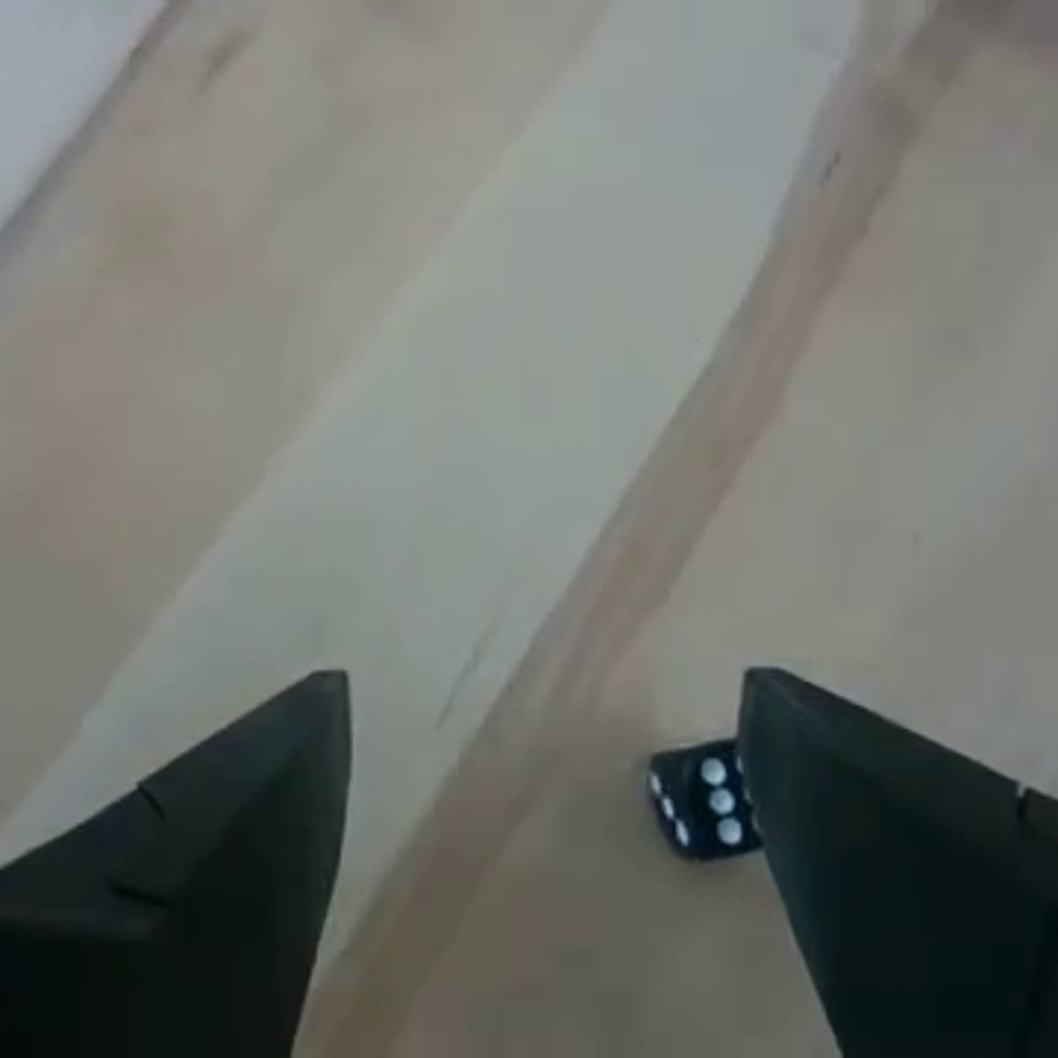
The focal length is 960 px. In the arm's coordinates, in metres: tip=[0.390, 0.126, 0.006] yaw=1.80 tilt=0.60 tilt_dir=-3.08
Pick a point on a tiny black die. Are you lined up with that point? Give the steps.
Tiny black die: at (695, 800)
Spot straight below the gripper: (527, 714)
Gap right in the picture: about 0.018 m
Gap up in the picture: about -0.011 m
Picture right, in the arm's axes = (cos(yaw), sin(yaw)) = (cos(1.80), sin(1.80)) = (-0.227, 0.974)
Picture up, in the arm's axes = (-sin(yaw), cos(yaw)) = (-0.974, -0.227)
Move = gap right * picture right + gap up * picture up = 0.018 * (-0.227, 0.974) + (-0.011) * (-0.974, -0.227) = (0.007, 0.020) m
New position = tip + move = (0.390, 0.126) + (0.007, 0.020) = (0.397, 0.146) m
Length of the move = sqrt(0.007^2 + 0.020^2) = 0.021 m
Lined up (within 0.02 m)? 0.021 >= 0.02, so no
